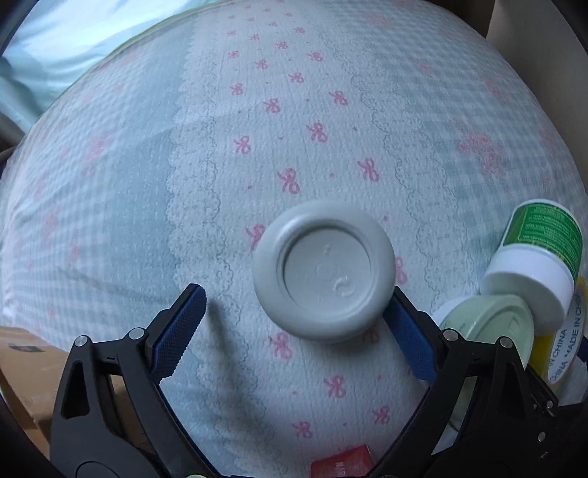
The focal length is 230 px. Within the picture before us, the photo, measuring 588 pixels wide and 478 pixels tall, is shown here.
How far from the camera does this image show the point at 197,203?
0.13m

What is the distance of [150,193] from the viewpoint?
0.13m

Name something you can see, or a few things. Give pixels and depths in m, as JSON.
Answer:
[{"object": "grey round lid", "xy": [323, 272], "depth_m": 0.082}]

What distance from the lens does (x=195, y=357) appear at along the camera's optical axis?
0.354 ft

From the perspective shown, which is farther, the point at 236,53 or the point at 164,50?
the point at 164,50

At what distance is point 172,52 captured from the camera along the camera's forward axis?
0.621 feet

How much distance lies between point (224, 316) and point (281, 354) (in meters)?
0.04

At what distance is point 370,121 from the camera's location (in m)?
0.14

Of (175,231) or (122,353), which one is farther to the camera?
(175,231)

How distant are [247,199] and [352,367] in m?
0.11

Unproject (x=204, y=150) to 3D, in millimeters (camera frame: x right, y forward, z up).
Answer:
(-61, 139, 50)

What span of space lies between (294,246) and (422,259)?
0.08m

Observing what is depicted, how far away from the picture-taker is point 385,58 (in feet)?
0.51

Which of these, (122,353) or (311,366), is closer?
(122,353)

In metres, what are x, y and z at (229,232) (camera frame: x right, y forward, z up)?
(-0.037, 0.124, -0.004)

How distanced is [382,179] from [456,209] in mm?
55

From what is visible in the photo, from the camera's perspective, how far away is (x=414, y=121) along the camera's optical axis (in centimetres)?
13.5

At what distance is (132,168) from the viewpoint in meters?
0.14
